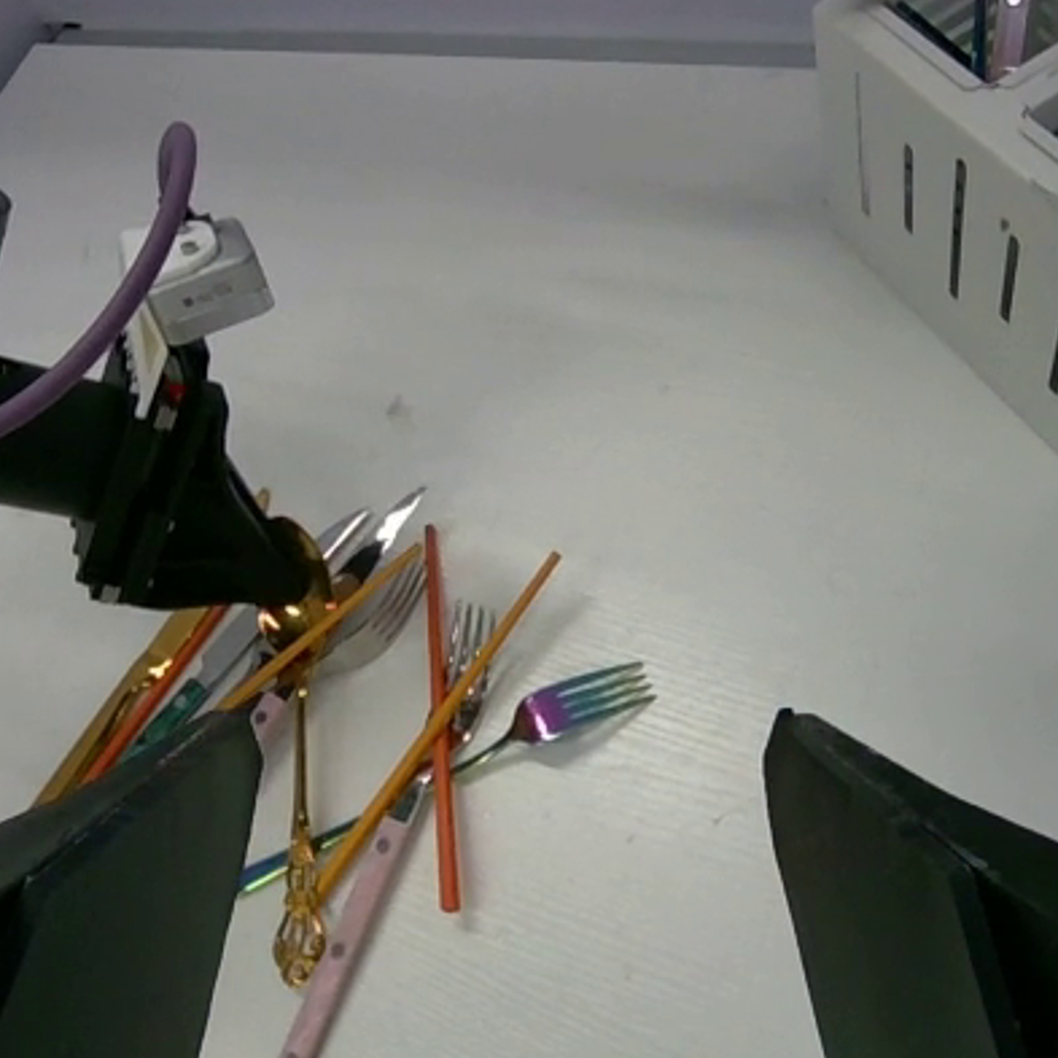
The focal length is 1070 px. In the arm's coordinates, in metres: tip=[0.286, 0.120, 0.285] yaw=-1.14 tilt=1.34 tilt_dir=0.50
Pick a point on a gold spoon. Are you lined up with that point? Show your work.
Gold spoon: pixel (302, 938)
Going straight down, the gripper lands at: (741, 980)
Gap right in the image ≈ -0.181 m
Gap up in the image ≈ 0.022 m
Image right, in the arm's axes = (cos(yaw), sin(yaw)) = (cos(-1.14), sin(-1.14)) = (0.418, -0.909)
Image up, in the arm's axes = (-sin(yaw), cos(yaw)) = (0.909, 0.418)
Move = gap right × image right + gap up × image up = -0.181 × (0.418, -0.909) + 0.022 × (0.909, 0.418) = (-0.056, 0.174) m
Target = tip + move = (0.286, 0.120) + (-0.056, 0.174) = (0.230, 0.294) m
Distance to move = √((-0.056)² + 0.174²) = 0.183 m
Lined up (within 0.02 m)? 0.183 ≥ 0.02, so no
